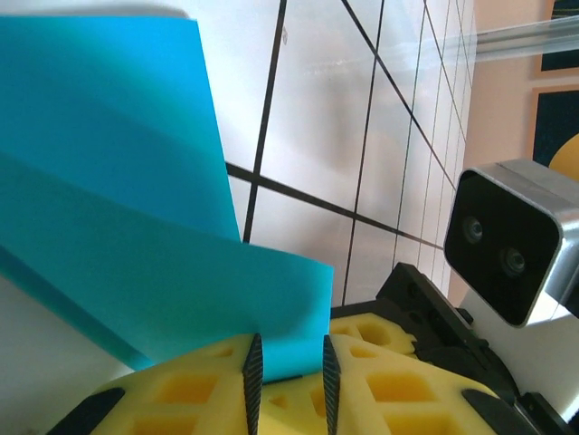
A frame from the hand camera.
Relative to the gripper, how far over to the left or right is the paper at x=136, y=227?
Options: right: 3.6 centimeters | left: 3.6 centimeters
left: 3.6 centimeters
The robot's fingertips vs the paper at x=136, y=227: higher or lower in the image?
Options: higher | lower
lower
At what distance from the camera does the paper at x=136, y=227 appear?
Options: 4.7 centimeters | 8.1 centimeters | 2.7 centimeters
8.1 centimeters
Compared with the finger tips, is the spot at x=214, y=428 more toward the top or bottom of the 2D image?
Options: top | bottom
bottom
